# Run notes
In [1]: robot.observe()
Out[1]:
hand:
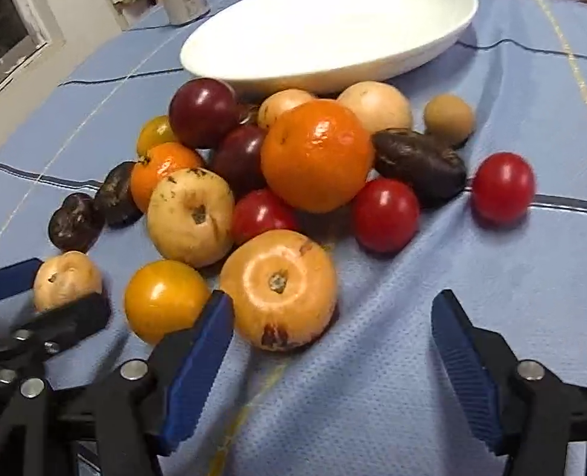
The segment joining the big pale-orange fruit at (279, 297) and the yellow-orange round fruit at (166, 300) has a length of 5 cm.
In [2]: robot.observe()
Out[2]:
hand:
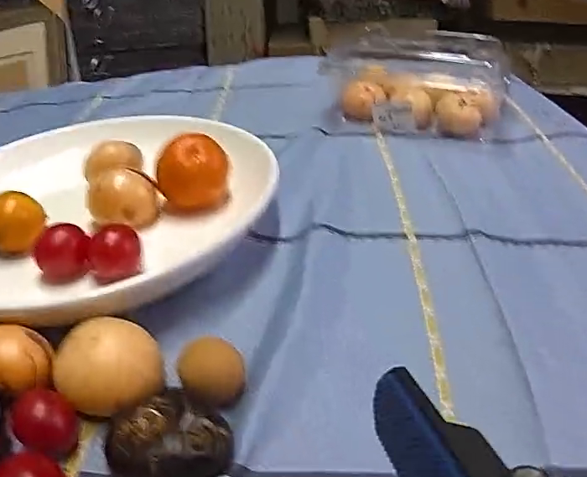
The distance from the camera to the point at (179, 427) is 17 cm.
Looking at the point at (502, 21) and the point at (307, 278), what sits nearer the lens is the point at (307, 278).
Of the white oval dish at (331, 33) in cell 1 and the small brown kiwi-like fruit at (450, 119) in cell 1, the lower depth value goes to the small brown kiwi-like fruit.
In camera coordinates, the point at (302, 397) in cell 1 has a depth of 13 cm.
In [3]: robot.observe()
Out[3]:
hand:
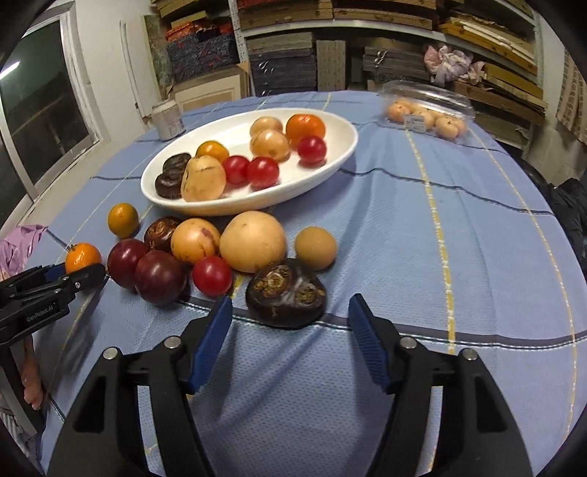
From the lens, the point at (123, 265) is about 13 cm away.
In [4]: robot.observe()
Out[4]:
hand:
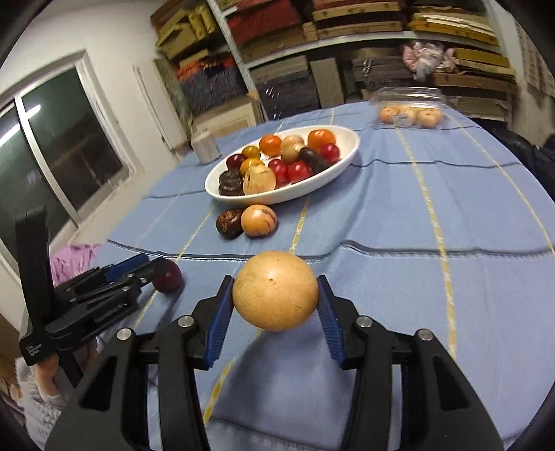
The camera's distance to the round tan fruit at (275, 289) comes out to 10 cm.
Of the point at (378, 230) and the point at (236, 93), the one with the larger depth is the point at (236, 93).
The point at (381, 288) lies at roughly 15 cm from the camera.
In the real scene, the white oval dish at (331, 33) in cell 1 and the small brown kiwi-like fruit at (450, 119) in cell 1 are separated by 18 cm, point to point.
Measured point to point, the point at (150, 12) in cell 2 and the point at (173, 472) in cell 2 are 138 cm apart.
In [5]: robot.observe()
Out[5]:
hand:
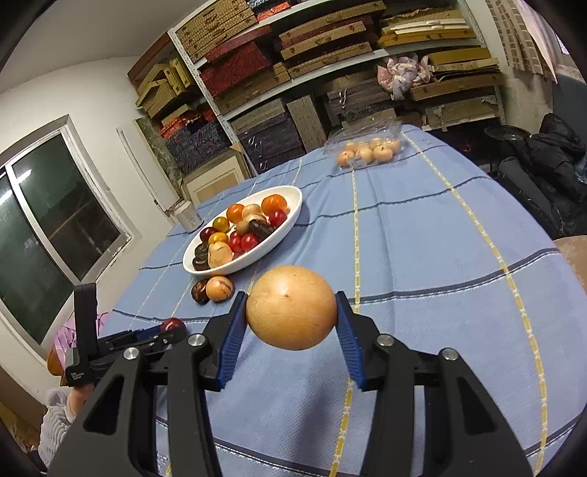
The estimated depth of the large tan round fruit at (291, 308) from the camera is 10 cm.
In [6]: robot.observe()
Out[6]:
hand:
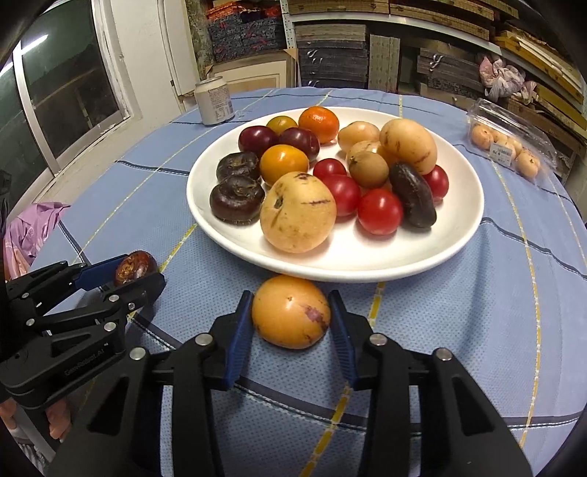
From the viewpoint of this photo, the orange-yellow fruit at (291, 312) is 10 cm away.
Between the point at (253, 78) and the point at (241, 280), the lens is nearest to the point at (241, 280).
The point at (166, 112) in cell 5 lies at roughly 148 cm from the camera.
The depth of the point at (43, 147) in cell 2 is 39 cm.
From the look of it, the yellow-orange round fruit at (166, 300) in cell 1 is 14 cm from the camera.
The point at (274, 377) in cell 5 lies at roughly 18 cm from the camera.
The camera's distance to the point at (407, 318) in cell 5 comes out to 17 cm.
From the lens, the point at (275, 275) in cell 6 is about 15 cm away.
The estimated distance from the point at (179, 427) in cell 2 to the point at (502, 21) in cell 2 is 135 cm.
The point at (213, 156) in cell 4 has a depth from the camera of 55 cm.
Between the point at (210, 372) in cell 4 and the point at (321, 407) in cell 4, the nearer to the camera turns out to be the point at (321, 407) in cell 4.
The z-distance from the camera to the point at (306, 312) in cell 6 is 10 cm.
